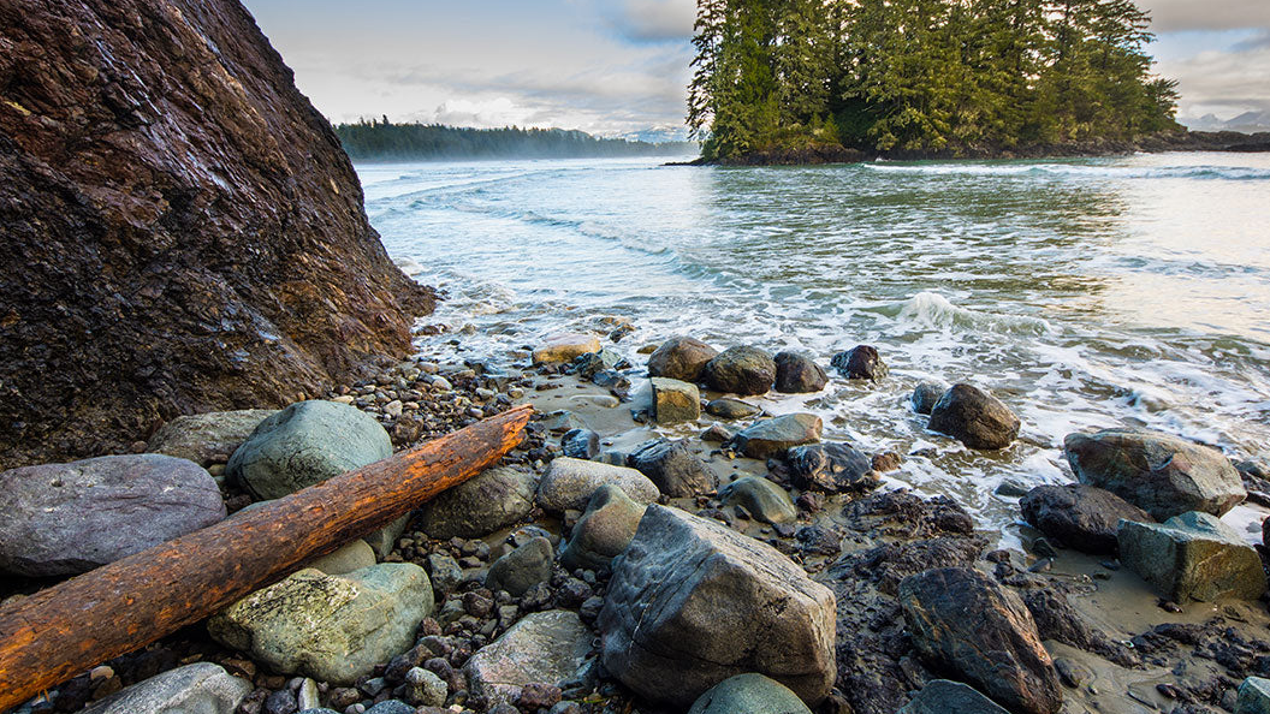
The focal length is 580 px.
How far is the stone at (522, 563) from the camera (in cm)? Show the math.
Opposite edges: (485, 587), (552, 549)
True size ≈ 38.0 cm
Apparent size = sqrt((552 - 485)^2 + (587 - 549)^2) = 77 px
Depth = focal length * true size / apparent size = 580 * 38.0 / 77 = 286.2 cm
